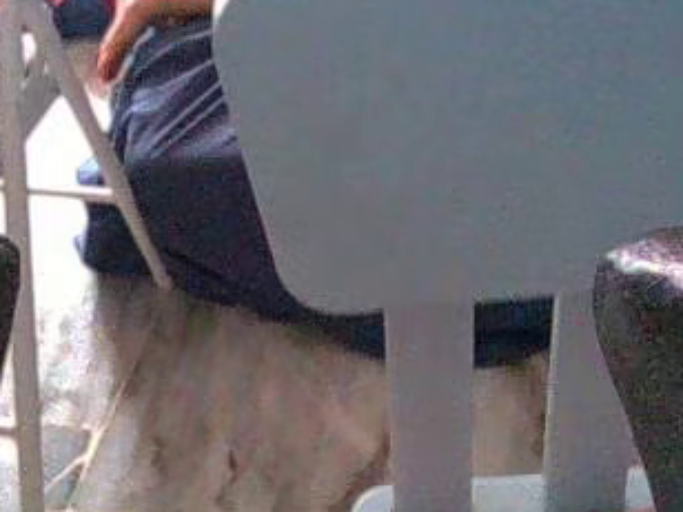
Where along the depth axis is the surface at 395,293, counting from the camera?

That's 46.0 centimetres.

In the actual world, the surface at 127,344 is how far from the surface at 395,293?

~64.4 centimetres

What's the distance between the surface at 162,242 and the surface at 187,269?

5.5 centimetres

